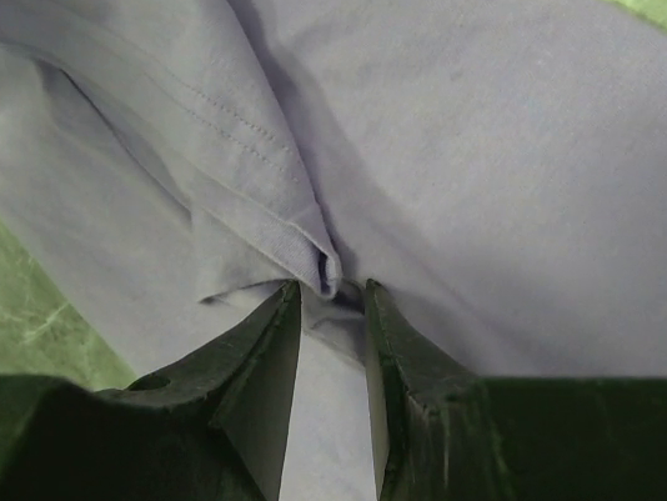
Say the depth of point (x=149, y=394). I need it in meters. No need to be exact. 0.07 meters
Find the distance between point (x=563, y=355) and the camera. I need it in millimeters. 141 millimeters
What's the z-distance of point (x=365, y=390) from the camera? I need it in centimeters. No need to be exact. 18 centimeters
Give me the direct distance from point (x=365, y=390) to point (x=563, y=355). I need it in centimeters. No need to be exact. 7 centimeters
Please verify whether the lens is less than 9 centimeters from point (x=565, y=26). no
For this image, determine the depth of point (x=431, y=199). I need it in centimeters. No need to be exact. 15 centimeters
